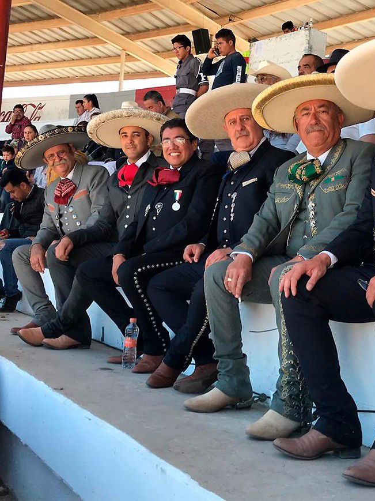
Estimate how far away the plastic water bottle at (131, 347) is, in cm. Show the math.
Edges: (133, 318), (128, 368)
True size ≈ 29.2 cm
Apparent size = sqrt((133 - 128)^2 + (368 - 318)^2) = 50 px
Focal length ≈ 660 px
Depth = focal length * true size / apparent size = 660 * 29.2 / 50 = 385.4 cm
